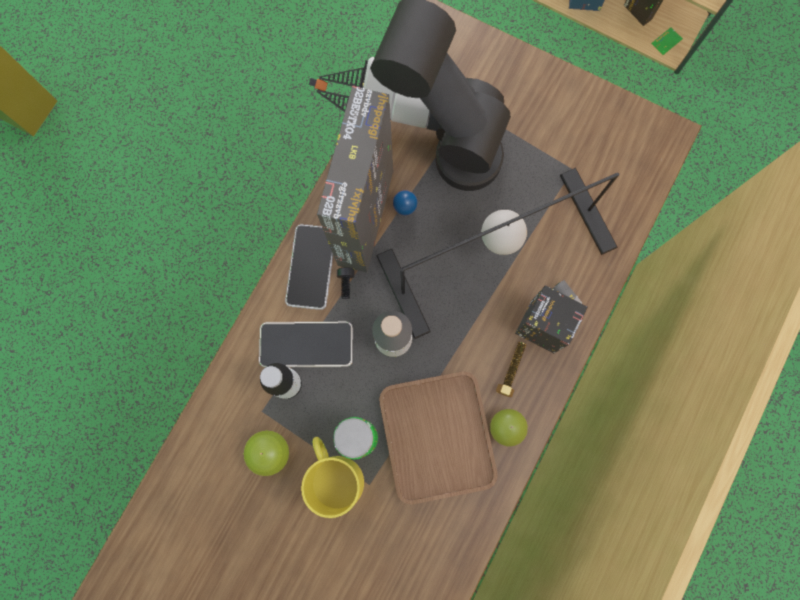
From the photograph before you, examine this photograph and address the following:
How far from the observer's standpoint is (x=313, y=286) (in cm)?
121.9

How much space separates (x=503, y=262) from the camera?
4.041ft

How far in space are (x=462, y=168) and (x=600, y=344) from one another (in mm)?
971

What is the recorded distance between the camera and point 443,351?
1.203 metres

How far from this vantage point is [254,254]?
2.069 metres

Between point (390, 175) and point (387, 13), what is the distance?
3.902ft

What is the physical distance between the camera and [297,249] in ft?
4.041

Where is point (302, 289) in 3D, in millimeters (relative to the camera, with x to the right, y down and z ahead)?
(-167, -18, 1218)

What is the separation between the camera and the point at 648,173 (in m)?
1.260

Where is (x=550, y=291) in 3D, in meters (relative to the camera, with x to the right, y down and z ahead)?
(0.233, -0.013, 1.098)

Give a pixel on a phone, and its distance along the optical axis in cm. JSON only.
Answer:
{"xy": [309, 269], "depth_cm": 122.5}

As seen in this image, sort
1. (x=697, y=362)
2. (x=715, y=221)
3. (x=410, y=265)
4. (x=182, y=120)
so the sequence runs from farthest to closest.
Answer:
(x=182, y=120) → (x=715, y=221) → (x=697, y=362) → (x=410, y=265)

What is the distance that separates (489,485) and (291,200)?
1.217 meters

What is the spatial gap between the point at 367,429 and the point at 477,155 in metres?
0.455

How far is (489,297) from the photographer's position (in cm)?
122.0

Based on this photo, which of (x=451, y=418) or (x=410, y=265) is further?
(x=451, y=418)

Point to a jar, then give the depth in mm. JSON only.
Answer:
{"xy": [355, 438], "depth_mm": 1045}

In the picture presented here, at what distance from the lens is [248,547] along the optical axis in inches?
45.13

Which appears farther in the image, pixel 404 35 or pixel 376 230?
pixel 376 230
